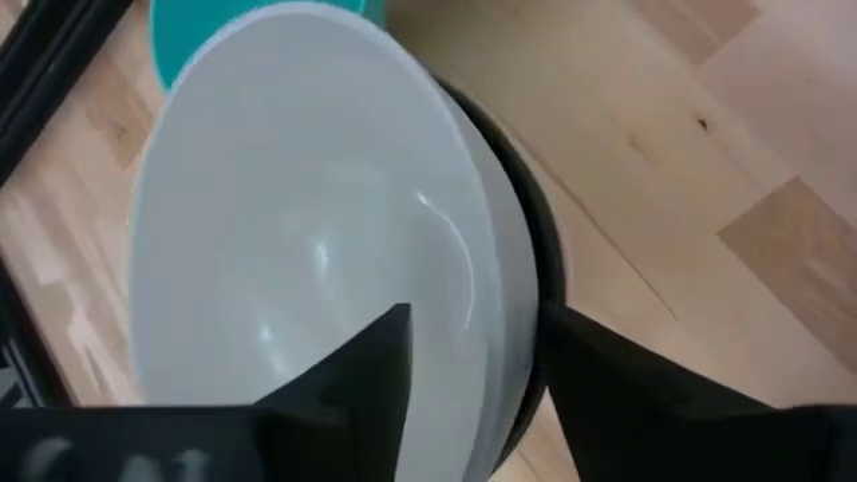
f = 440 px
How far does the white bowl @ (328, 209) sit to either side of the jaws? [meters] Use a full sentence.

The left-right offset of the white bowl @ (328, 209) with respect to the end effector is 0.05 meters to the left.

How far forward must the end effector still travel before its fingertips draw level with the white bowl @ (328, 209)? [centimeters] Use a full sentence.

The along-axis distance from the fingertips to the white bowl @ (328, 209) works out to 6 centimeters.

